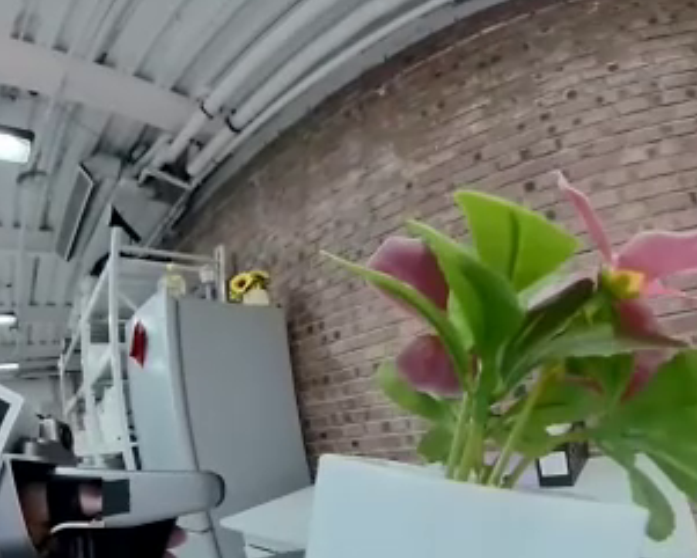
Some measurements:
- far object the spot at pixel (325,383) vs the spot at pixel (415,512): The spot at pixel (325,383).
- viewer distance to the spot at pixel (401,556): 0.05 m.
- estimated depth of the spot at pixel (348,172): 1.66 m.
- the spot at pixel (348,172) to the spot at pixel (475,86) straight line: 0.65 m.
